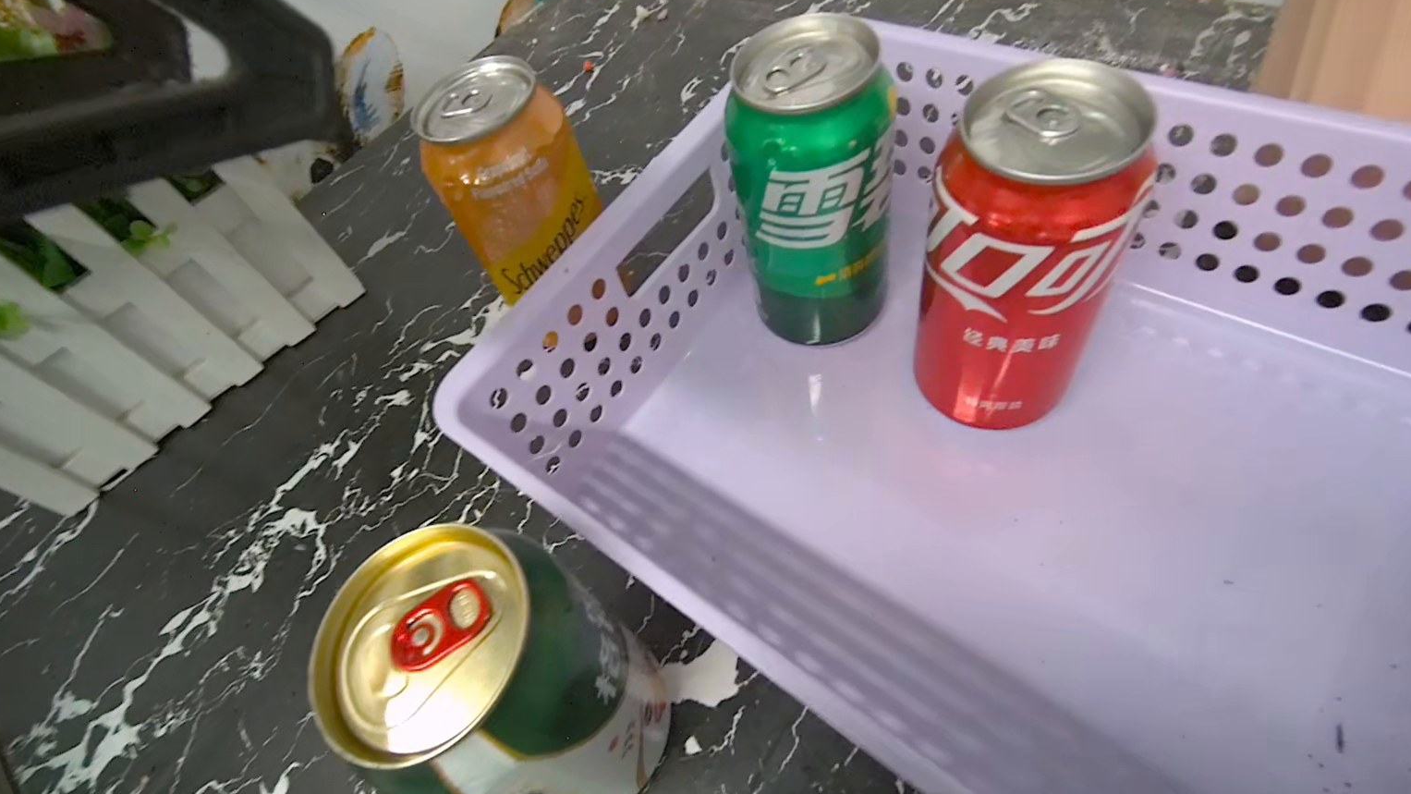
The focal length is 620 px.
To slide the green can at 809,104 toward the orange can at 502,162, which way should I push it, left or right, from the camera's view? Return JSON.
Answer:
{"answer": "left"}
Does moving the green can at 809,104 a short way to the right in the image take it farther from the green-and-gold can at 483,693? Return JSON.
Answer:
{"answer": "yes"}
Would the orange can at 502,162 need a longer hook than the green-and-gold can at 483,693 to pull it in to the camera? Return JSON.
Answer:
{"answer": "yes"}
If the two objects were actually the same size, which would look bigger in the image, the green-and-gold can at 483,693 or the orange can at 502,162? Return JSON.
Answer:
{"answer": "the green-and-gold can"}
